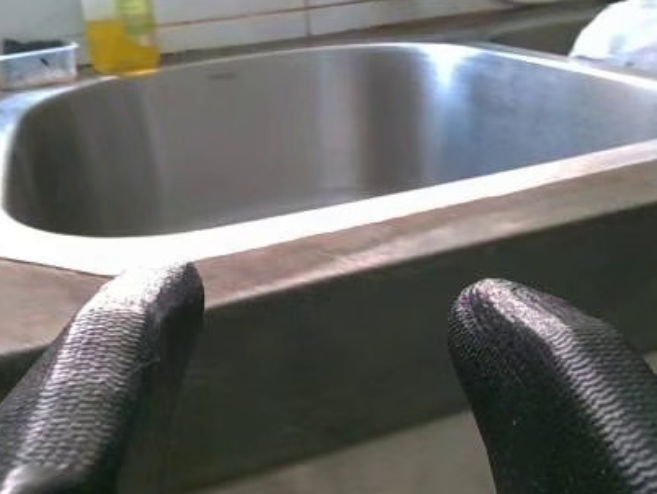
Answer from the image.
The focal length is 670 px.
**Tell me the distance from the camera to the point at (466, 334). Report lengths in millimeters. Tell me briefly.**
Somewhere near 99 mm.

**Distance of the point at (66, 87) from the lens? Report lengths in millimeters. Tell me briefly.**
The depth is 594 mm.

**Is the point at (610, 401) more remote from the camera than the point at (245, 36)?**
nope

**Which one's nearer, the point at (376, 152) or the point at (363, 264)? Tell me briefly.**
The nearer one is the point at (363, 264).

